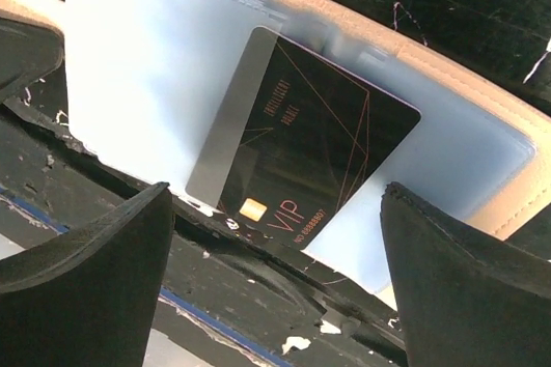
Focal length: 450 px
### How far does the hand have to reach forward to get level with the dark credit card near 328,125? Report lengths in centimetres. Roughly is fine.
The dark credit card near 328,125: 1cm.

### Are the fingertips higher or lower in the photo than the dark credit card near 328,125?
In the photo, the fingertips appear lower than the dark credit card near 328,125.

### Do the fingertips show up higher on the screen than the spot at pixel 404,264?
Yes.

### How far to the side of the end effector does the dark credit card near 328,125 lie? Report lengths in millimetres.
17mm to the right.

